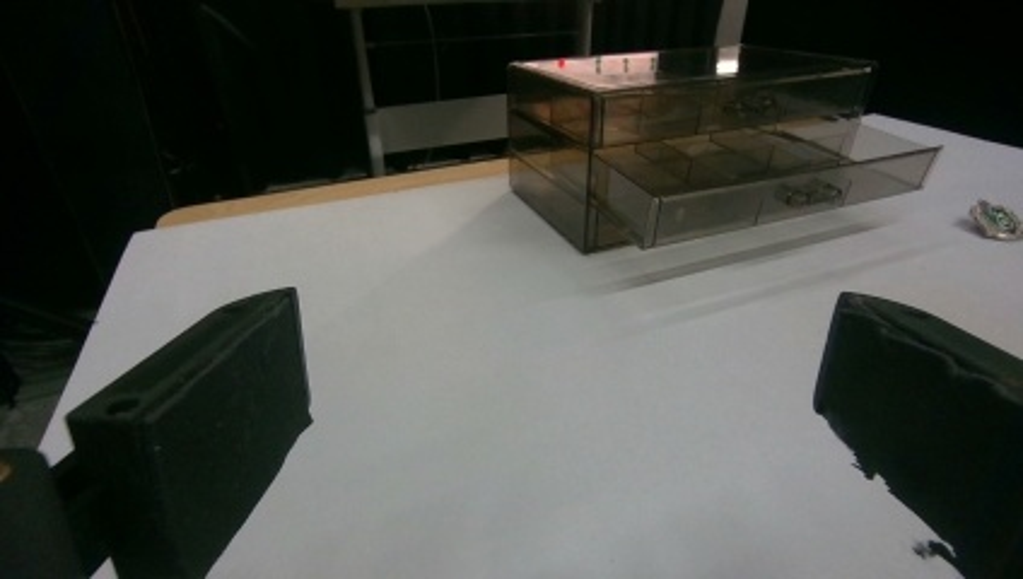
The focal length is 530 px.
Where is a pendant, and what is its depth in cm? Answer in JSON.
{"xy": [995, 218], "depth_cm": 37.4}
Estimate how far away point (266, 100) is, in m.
1.565
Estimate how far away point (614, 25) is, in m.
1.859
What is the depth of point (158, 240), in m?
0.399
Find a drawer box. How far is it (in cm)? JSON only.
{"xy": [688, 133], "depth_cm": 34.1}
